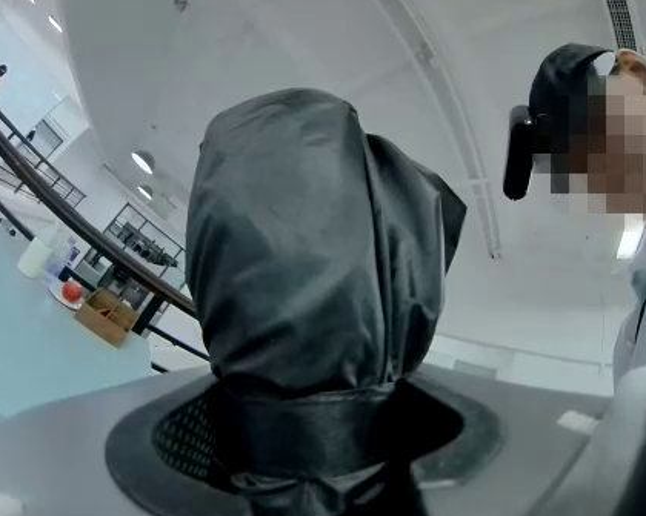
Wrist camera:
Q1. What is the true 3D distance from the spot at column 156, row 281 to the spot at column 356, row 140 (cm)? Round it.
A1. 127 centimetres

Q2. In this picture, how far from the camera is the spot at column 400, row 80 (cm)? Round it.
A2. 193 centimetres

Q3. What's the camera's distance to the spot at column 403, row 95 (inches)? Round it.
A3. 81 inches

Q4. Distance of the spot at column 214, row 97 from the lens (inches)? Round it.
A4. 120 inches

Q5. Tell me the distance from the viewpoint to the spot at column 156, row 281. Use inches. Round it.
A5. 40 inches

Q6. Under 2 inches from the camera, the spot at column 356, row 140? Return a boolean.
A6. false

